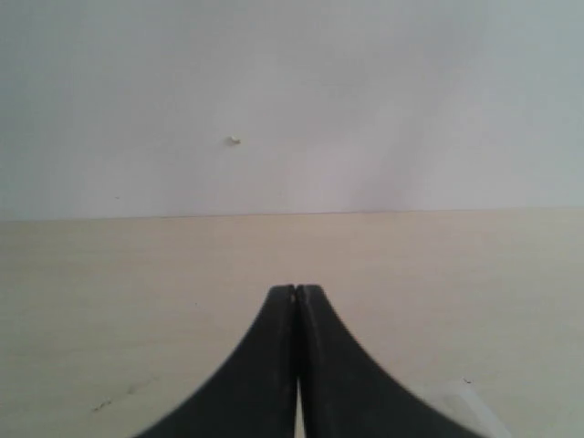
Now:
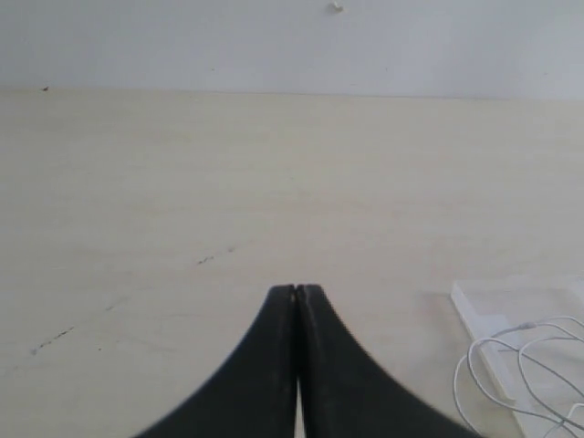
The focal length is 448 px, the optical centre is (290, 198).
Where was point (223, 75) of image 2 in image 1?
[127, 202]
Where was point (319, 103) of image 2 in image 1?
[225, 224]
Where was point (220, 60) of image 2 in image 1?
[124, 189]
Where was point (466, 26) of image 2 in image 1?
[348, 152]
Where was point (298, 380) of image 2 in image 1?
on the gripper
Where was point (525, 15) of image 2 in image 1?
[395, 143]
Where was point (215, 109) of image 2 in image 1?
[119, 236]
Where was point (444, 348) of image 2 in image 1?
out of view
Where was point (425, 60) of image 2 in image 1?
[318, 181]
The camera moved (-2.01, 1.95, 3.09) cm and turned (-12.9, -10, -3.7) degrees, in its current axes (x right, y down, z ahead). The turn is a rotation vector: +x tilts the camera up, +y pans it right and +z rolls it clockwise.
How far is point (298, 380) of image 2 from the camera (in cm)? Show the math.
In image 1: it moves with the camera, so can't triangulate
Depth by eye: about 10.3 cm
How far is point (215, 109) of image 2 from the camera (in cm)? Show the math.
In image 1: (119, 236)
Lens distortion: small
Without the rotation = (119, 236) rotated by (12.9, 10, 3.7) degrees = (204, 127)
Shift in y = 127 - 109 = 18 px
Pixels from centre = 127 - 198 = -71 px
Depth = (focal length * move down - pixels from centre * move ahead) / shift = (448 * 1.95 - (-71) * 3.09) / 18 = (873.6 - (-219.39)) / 18 = 1092.99 / 18 = 60.7 cm
